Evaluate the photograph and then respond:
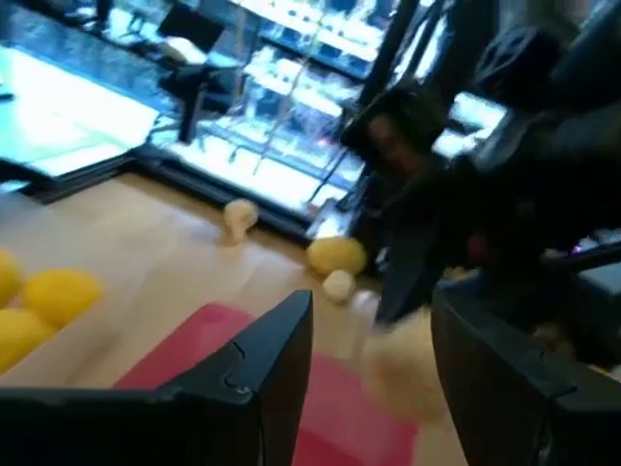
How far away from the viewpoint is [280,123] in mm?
3134

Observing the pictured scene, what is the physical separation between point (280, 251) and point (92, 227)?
228mm

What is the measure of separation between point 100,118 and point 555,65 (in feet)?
10.26

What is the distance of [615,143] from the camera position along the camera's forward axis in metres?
0.16

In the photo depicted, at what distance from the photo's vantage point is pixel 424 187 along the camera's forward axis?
0.646ft

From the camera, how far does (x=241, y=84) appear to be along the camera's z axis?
8.559 ft

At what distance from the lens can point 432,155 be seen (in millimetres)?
210

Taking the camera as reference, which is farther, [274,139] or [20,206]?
[274,139]

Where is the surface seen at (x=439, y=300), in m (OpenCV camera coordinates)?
(0.030, 0.016, 0.095)

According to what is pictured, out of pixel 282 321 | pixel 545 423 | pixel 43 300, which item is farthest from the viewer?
pixel 43 300

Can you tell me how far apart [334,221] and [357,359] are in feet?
0.89

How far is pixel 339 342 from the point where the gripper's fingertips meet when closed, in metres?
0.36

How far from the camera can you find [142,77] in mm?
3111

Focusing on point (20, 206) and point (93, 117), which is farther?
point (93, 117)

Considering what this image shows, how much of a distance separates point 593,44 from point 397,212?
122mm

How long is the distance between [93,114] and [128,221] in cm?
277.3

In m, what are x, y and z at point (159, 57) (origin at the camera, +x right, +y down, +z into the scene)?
(-0.607, -0.707, 1.707)

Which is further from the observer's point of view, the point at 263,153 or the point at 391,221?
the point at 263,153

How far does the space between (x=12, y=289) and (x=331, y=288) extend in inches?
12.44

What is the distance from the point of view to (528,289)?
192 millimetres

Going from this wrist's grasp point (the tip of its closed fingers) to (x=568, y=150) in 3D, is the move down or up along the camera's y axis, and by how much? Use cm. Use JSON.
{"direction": "up", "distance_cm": 5.6}

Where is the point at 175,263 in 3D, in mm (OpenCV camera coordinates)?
(-151, 34, 473)

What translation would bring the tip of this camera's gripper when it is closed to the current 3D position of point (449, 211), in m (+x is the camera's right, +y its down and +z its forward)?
(0.051, -0.030, 0.084)

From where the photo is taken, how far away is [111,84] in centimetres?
315.8

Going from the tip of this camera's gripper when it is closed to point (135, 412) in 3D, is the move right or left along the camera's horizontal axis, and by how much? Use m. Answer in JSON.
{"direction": "left", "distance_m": 0.028}

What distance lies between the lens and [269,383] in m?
0.06

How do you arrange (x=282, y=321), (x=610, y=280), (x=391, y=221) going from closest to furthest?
(x=282, y=321)
(x=391, y=221)
(x=610, y=280)
